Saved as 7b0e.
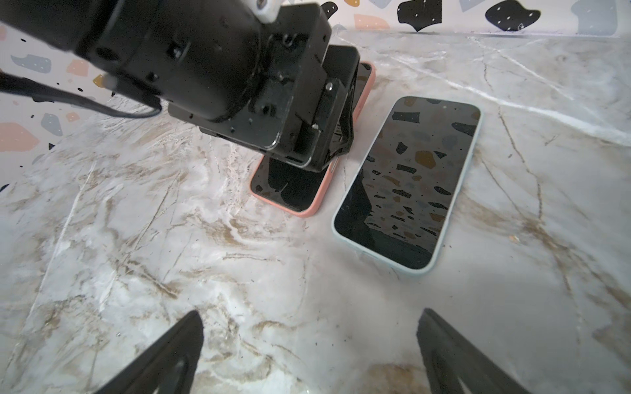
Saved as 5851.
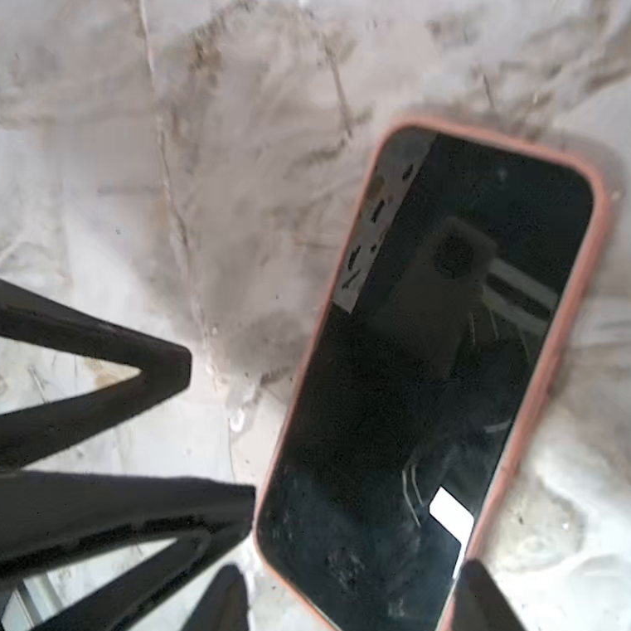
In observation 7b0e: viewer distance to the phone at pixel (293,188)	196 mm
